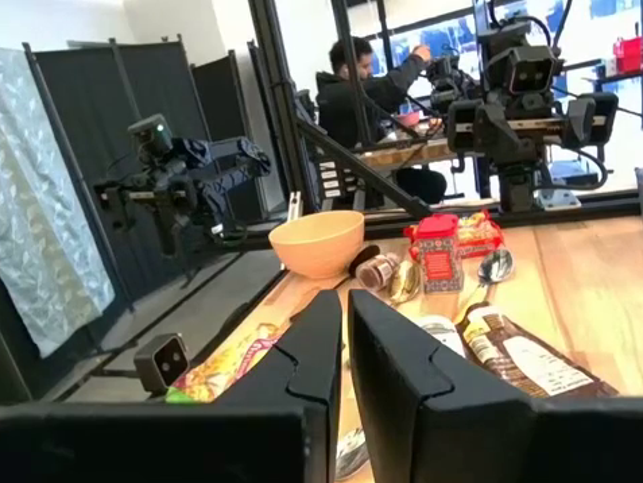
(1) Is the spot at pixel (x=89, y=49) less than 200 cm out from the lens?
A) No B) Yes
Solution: A) No
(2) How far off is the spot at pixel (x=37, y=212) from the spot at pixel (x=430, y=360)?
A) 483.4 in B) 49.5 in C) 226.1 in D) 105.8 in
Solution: D) 105.8 in
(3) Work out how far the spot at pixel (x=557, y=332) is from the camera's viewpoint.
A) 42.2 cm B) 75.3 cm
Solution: A) 42.2 cm
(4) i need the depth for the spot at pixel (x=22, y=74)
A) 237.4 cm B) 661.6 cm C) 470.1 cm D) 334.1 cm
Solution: A) 237.4 cm
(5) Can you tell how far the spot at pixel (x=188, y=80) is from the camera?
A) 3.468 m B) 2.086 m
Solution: A) 3.468 m
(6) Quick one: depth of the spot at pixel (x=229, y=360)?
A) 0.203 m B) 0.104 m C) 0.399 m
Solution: C) 0.399 m
